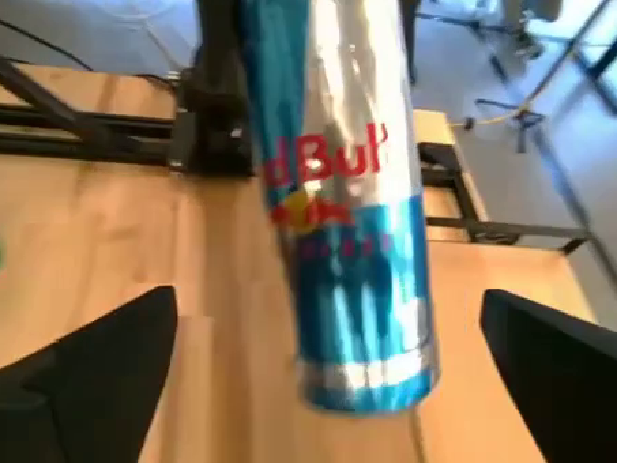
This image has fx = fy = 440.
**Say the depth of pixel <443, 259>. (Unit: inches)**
I'd estimate 16.5 inches.

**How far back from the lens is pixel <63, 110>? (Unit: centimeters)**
The depth is 51.9 centimeters.

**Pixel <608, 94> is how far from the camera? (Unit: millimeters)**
Roughly 2711 millimeters from the viewpoint.

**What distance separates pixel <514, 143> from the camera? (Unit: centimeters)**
Depth: 225.7 centimeters.

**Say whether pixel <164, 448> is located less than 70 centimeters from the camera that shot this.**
yes

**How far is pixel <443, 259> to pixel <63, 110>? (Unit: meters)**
Roughly 0.466 meters in a straight line.

